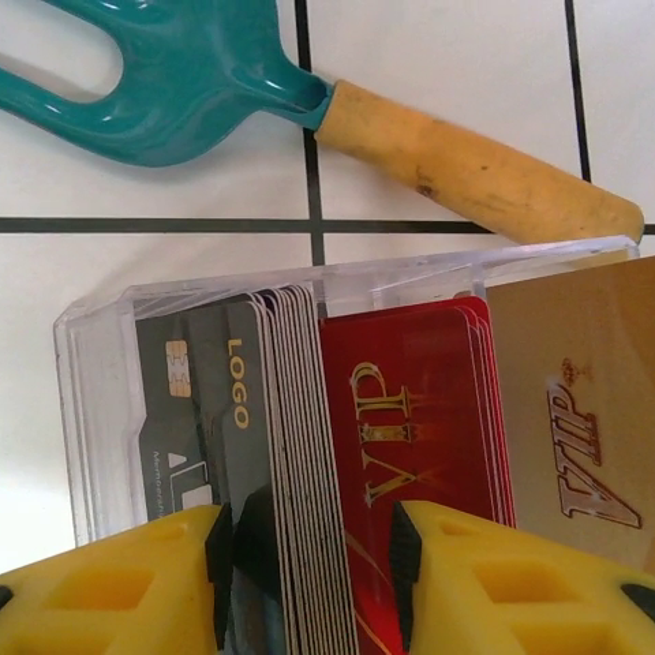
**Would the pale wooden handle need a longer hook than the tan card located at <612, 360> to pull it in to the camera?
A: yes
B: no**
A

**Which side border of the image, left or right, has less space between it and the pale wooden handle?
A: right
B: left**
A

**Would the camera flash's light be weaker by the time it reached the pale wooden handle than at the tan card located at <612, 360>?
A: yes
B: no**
A

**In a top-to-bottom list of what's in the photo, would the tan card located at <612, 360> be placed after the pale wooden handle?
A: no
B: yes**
B

